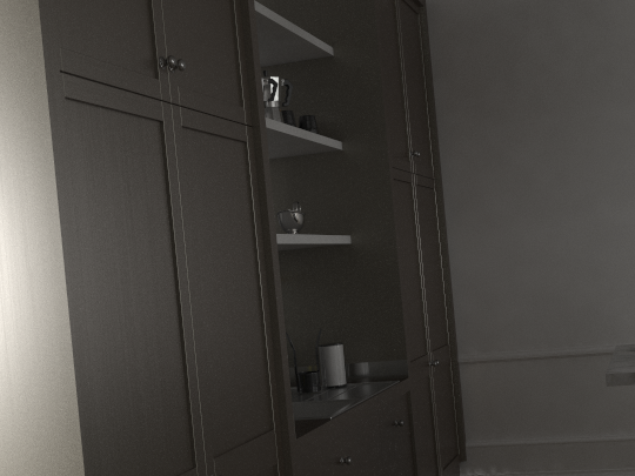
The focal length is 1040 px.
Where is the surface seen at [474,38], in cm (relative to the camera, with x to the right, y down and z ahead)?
(76, -96, 503)

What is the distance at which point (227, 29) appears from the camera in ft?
8.86

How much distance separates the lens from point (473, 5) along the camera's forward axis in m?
5.04

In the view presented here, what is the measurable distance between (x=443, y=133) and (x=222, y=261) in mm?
2756

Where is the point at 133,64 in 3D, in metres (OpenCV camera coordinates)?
(-0.38, -0.36, 2.19)

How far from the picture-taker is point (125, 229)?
81.8 inches

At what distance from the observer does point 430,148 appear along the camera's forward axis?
197 inches

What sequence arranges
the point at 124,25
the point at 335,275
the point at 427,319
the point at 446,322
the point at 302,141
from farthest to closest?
the point at 446,322
the point at 427,319
the point at 335,275
the point at 302,141
the point at 124,25

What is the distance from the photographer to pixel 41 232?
1.81 metres

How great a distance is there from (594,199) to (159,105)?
3067 millimetres

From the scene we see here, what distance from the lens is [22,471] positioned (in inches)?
71.8

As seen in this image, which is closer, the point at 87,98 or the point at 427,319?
the point at 87,98

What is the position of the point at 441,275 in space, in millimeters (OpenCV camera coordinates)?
(596, 181, 4984)

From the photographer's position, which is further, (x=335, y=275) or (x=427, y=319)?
(x=427, y=319)

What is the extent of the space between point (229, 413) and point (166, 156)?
630 mm

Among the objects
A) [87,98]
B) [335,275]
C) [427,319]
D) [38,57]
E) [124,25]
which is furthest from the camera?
[427,319]

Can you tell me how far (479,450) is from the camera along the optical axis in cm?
499

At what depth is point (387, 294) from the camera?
4.08 m

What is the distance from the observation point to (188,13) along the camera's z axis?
97.6 inches

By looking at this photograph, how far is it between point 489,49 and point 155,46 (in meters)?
3.02

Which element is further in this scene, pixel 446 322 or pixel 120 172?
pixel 446 322

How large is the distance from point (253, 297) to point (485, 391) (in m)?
2.60

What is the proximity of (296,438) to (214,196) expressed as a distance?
0.72 metres
